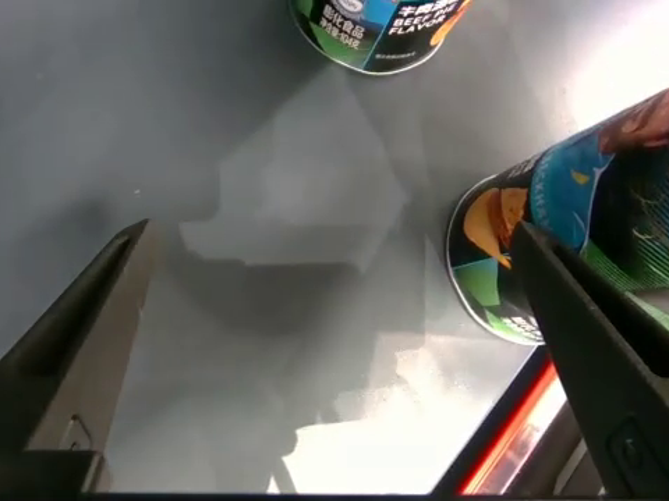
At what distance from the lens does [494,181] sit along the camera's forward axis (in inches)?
6.55

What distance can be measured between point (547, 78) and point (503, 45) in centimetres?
2.3

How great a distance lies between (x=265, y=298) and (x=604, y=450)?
0.103 m

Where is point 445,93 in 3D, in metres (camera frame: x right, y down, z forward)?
(0.045, -0.063, 0.188)

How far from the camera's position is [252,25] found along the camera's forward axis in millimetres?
174

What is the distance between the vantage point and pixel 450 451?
6.38 inches

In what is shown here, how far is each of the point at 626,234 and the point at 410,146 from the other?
0.089 m

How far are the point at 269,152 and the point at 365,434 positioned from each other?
106 mm

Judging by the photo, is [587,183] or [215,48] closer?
[587,183]

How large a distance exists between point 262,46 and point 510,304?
0.425 ft

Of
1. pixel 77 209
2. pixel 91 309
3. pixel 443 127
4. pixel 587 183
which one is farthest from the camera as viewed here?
pixel 443 127

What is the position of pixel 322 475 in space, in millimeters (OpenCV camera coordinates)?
(-4, 75, 150)

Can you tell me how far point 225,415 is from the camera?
0.478ft

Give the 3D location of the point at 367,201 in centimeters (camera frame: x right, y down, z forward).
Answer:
(1.2, -1.8, 17.2)

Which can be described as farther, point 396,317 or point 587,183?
point 396,317

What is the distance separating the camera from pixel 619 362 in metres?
0.088

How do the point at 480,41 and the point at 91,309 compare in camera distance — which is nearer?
the point at 91,309

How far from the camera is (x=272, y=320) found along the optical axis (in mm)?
156

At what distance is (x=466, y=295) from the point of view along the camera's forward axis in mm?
170

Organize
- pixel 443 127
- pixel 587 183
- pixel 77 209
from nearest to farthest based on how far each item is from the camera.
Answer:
pixel 587 183, pixel 77 209, pixel 443 127

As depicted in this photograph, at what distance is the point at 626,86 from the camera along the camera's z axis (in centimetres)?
20.9

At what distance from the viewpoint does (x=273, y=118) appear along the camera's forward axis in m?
0.169

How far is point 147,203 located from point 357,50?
0.093m
